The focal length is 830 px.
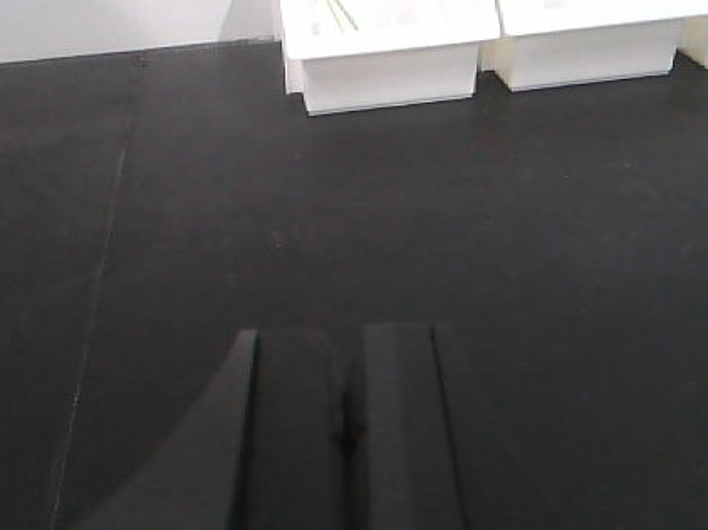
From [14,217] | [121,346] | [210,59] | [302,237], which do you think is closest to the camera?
[121,346]

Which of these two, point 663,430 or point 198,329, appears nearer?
point 663,430

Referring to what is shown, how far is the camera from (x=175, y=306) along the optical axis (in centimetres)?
42.8

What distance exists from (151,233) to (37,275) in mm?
68

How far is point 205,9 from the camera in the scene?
0.772m

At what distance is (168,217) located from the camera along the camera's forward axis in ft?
1.654

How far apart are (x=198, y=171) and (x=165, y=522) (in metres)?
0.493

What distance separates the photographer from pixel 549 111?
0.600 metres

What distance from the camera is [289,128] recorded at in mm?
605

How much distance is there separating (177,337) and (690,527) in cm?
23.5

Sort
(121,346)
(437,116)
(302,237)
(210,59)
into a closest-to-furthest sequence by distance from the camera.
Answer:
(121,346) < (302,237) < (437,116) < (210,59)

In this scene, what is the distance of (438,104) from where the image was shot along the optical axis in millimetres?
625

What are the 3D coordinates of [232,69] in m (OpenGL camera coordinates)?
(-0.108, 0.173, -0.718)

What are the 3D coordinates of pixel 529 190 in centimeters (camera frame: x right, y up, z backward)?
(10.8, 4.6, -50.7)

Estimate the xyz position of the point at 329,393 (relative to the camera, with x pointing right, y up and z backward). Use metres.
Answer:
(-0.003, -0.015, -0.099)

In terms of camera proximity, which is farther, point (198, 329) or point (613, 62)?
point (613, 62)

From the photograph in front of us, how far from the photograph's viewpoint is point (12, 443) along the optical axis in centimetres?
35.3

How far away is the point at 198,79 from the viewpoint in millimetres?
698

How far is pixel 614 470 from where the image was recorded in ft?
1.066

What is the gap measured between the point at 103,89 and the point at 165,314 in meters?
0.342

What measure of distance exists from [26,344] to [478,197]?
266mm

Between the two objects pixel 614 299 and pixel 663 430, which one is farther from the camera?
pixel 614 299

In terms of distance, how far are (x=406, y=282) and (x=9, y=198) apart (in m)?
0.278
